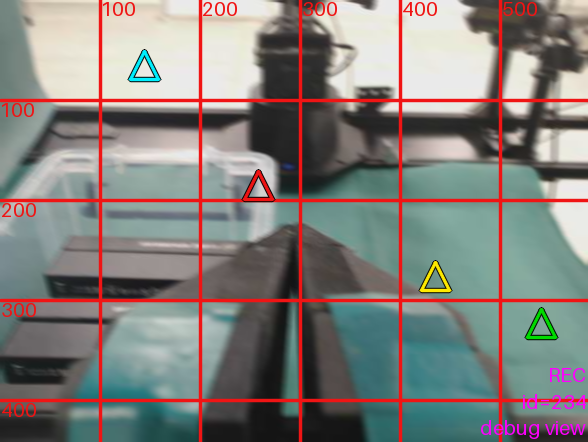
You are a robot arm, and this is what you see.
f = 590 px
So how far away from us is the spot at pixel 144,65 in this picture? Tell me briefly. 298 cm or so.
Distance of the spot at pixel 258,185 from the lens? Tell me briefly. The depth is 45 cm.
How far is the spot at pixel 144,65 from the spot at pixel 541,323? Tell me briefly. Just about 275 cm.
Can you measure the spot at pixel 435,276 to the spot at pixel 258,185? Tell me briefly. Roughly 26 cm.
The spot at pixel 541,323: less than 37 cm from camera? no
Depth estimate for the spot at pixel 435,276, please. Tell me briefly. Roughly 61 cm.
